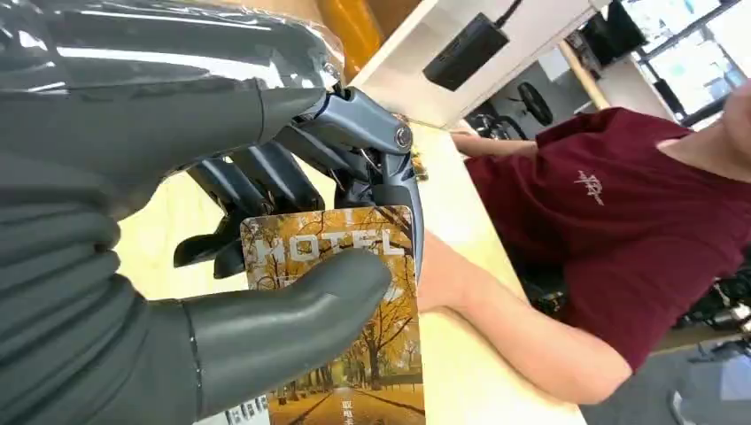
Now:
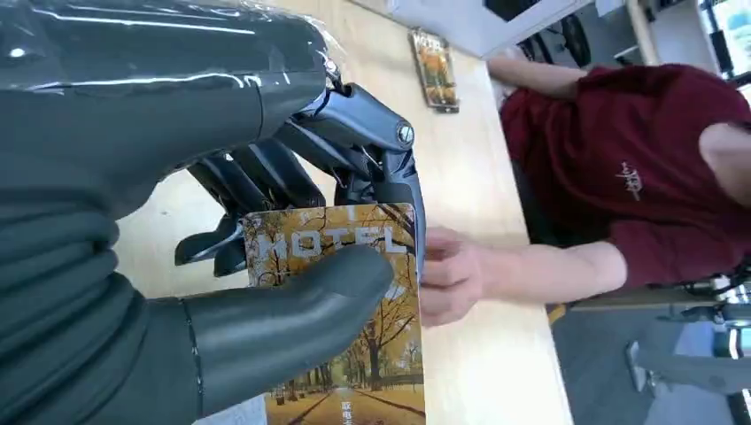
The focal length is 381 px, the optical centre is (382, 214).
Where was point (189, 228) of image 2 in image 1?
hidden
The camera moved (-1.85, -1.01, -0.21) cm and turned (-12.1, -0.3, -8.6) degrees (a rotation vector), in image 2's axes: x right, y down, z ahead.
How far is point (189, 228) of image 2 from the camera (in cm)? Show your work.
Match in image 1: hidden, so can't triangulate
Depth by eye: about 21.6 cm
